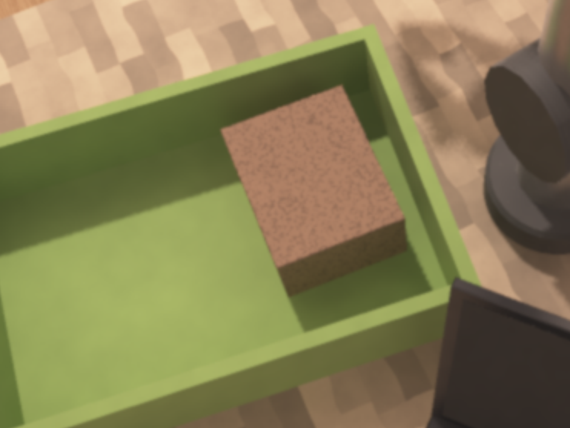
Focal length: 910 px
Seen from the camera, the spot at pixel (435, 413) lies at a depth of 0.675 m.
The picture puts the box at (317, 190) at a depth of 0.727 m.
The camera is separated from the spot at pixel (56, 385) by 0.748 m.
From the lens, the spot at pixel (65, 215) is about 0.821 m away.
